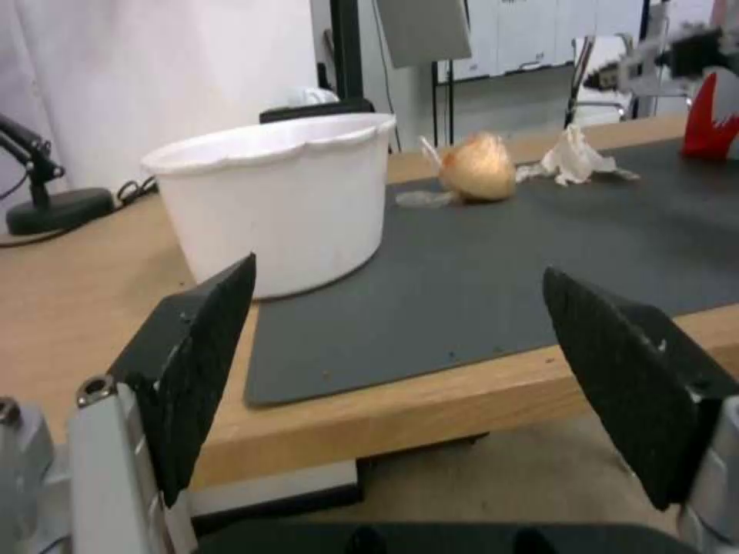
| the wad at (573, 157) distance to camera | 487 mm |
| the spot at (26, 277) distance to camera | 424 mm |
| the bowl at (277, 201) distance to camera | 273 mm |
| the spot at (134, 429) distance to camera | 71 mm |
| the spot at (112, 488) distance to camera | 58 mm |
